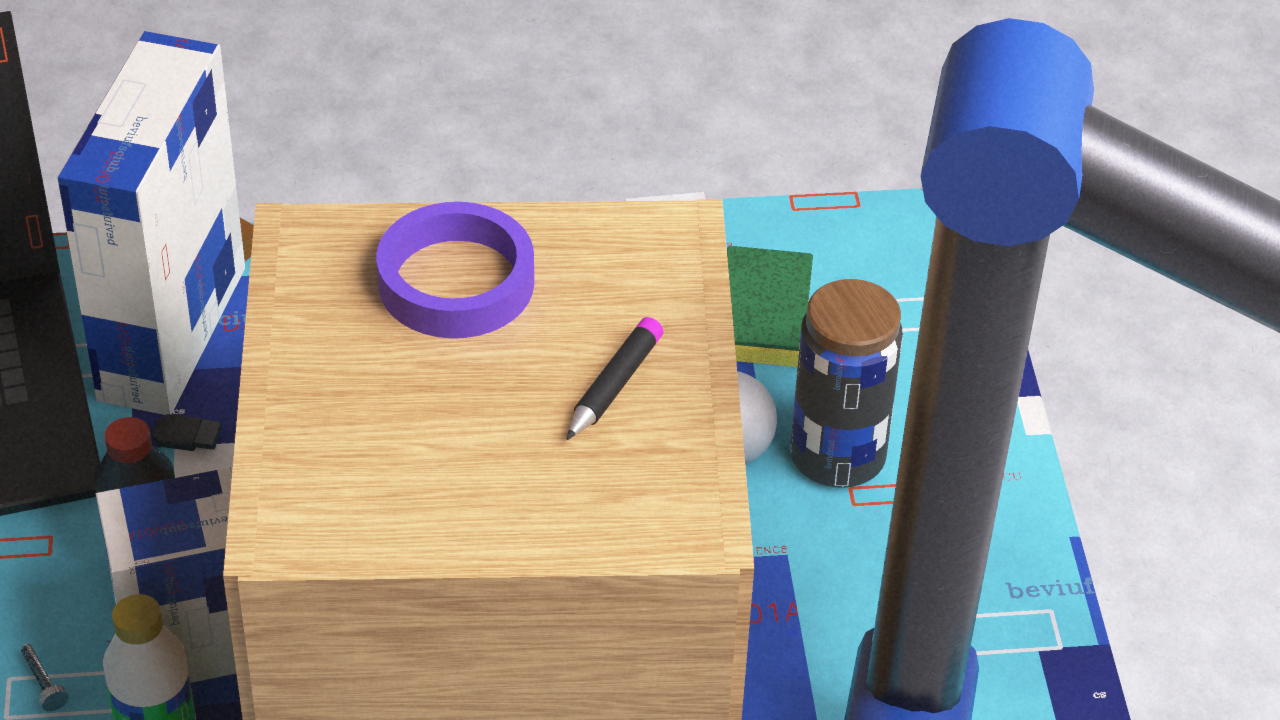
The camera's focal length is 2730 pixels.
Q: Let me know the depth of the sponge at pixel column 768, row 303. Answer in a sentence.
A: The image puts the sponge at pixel column 768, row 303 at a depth of 210 cm.
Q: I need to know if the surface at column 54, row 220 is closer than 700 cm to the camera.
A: yes
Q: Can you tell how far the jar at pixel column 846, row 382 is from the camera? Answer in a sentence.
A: Relative to the camera, the jar at pixel column 846, row 382 sits at a depth of 192 cm.
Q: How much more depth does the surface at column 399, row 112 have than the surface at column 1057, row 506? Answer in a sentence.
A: Seen from the camera, the surface at column 399, row 112 lies further off than the surface at column 1057, row 506 by about 120 cm.
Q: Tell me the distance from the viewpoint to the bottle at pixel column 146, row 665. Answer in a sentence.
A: Looking through the camera, the bottle at pixel column 146, row 665 is about 172 cm away.
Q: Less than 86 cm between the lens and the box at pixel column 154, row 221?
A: no
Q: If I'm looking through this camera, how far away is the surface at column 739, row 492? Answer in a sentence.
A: The image puts the surface at column 739, row 492 at a depth of 159 cm.
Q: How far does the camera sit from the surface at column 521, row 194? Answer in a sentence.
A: Looking through the camera, the surface at column 521, row 194 is about 310 cm away.
